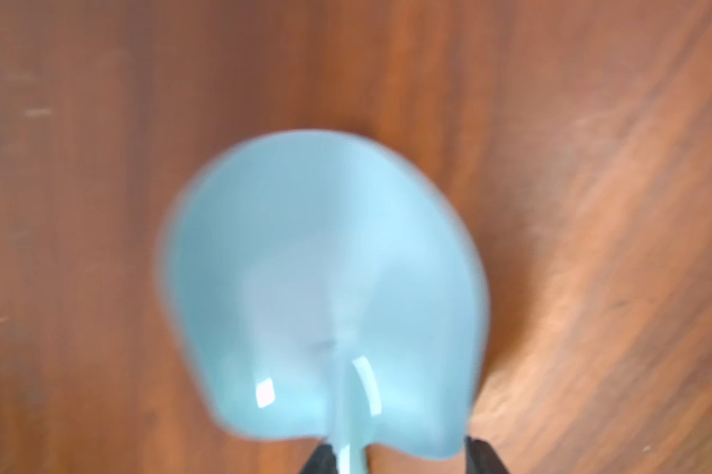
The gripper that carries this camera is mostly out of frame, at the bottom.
Prompt: Work out where to send the fingers, relative to themselves, to reach the light blue shovel. In cm, please. Roughly is fine. Don't use digits.
Response: Left by two centimetres, up by four centimetres, forward by three centimetres

